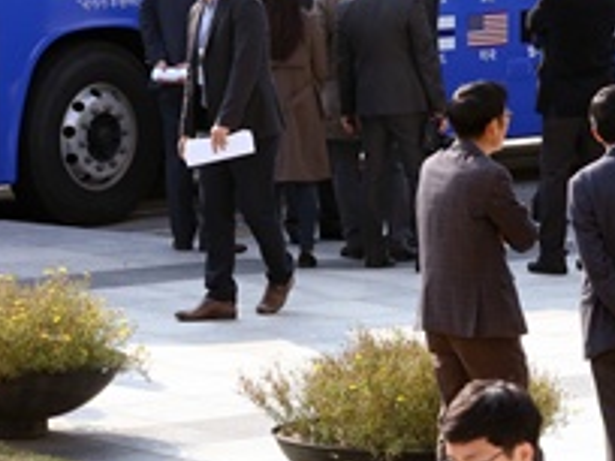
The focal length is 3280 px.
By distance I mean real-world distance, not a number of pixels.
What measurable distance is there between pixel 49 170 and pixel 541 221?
11.8ft

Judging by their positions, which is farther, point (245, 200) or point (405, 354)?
point (245, 200)

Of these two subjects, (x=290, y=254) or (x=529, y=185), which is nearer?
(x=290, y=254)

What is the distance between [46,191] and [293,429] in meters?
8.47

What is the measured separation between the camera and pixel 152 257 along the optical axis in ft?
61.7

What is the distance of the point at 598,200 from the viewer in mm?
10768

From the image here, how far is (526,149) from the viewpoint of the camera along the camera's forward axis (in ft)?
81.0

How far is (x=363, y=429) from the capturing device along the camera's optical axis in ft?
37.4

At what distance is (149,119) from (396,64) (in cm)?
335

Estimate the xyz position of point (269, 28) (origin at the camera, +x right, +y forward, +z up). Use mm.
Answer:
(-199, 17269, 1064)

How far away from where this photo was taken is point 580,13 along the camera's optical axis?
17.4 m

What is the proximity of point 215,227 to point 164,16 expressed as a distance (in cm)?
264

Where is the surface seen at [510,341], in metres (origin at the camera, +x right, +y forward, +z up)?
(0.69, 11.17, -0.38)

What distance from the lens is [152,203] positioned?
2162cm

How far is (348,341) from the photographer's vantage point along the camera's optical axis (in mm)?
14436

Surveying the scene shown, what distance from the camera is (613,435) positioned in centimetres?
1087

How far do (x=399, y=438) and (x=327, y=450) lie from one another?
281mm

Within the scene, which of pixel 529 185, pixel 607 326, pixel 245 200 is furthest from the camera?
pixel 529 185

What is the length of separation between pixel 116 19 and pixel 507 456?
13.4 meters

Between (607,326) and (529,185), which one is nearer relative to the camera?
(607,326)

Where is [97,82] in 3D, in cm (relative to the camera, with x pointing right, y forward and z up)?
(-129, 2014, 91)

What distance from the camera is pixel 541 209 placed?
58.3ft

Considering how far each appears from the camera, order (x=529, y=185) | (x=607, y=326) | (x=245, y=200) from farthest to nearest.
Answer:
(x=529, y=185), (x=245, y=200), (x=607, y=326)
